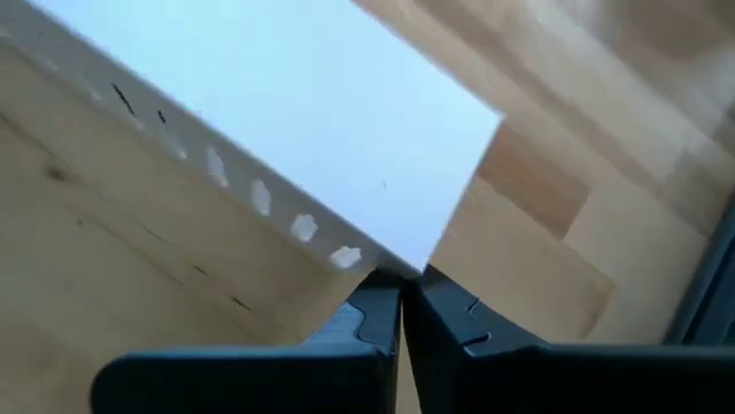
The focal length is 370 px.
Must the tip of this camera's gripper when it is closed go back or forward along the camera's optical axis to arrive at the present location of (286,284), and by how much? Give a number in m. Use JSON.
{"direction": "forward", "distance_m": 0.024}

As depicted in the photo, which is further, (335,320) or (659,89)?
(659,89)

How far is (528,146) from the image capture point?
0.16 meters

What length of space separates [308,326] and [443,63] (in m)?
0.12

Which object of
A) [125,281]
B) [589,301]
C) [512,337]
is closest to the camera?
[512,337]

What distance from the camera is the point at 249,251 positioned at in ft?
0.43

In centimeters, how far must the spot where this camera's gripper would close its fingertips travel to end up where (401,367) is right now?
4.9

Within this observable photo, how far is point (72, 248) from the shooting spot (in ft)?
0.40

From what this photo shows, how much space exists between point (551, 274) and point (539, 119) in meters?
0.07

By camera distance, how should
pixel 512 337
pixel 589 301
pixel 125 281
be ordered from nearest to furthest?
pixel 512 337 < pixel 125 281 < pixel 589 301

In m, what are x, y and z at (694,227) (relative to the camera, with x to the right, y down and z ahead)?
(0.147, 0.008, 0.166)

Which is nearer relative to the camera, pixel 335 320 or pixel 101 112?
pixel 335 320

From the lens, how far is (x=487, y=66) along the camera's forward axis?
6.13 inches

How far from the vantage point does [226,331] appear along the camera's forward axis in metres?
0.13

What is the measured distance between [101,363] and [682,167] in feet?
0.81

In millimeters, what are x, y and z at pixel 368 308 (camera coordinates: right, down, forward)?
(0, 19, 70)

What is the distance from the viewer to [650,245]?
0.530ft

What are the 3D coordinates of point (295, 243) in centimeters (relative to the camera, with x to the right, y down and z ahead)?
(-2.6, 1.3, 13.6)

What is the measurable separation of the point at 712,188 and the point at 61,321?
0.27m

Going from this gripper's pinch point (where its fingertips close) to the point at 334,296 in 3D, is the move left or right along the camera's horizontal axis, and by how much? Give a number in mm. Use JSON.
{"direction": "left", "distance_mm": 23}

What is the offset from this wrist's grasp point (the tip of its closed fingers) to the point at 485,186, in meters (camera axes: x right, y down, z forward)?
(0.036, -0.027, 0.041)

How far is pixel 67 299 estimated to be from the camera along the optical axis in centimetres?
12.1

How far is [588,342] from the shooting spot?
15.2cm

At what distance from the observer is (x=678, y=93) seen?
6.76 inches

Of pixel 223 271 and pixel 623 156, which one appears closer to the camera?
pixel 223 271

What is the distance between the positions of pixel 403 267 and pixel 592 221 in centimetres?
11.2

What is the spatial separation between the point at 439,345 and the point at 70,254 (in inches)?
4.89
